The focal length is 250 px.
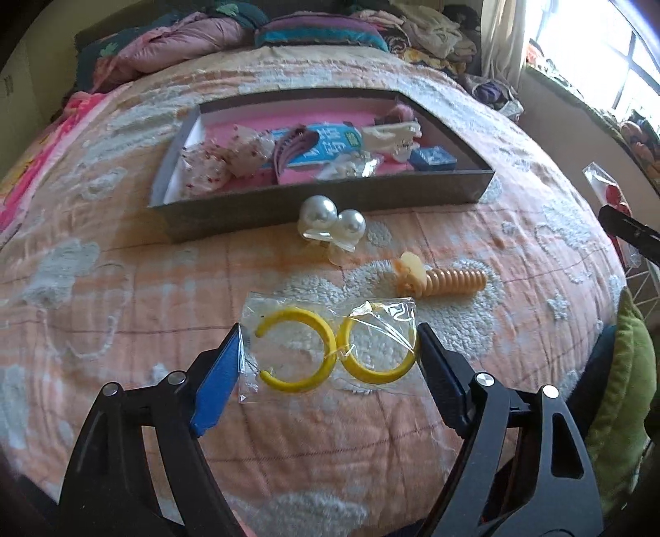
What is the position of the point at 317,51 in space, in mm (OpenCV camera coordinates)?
(-44, -783, 699)

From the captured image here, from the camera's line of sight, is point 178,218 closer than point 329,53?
Yes

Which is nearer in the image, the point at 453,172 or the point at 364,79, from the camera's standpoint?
the point at 453,172

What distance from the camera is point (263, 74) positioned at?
44.1 centimetres

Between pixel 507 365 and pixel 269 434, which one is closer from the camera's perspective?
pixel 269 434

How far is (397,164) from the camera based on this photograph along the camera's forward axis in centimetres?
24.4

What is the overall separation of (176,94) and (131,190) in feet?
1.14

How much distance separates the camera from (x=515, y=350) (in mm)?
147

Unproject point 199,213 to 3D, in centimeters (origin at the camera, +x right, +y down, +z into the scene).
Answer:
(-8.9, -3.4, 15.7)

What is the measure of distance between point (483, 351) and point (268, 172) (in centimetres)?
20.9

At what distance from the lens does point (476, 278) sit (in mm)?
167

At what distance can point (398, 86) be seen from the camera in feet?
1.49

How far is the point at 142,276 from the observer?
152mm

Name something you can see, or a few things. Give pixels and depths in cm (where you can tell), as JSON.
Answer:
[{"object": "green cushion", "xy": [623, 372]}, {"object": "beige spiral hair clip", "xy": [441, 279], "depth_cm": 16.3}]

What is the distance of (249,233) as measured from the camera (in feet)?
0.59

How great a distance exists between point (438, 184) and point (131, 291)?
0.26 m

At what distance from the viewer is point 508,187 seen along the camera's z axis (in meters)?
0.25

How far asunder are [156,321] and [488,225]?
290 millimetres
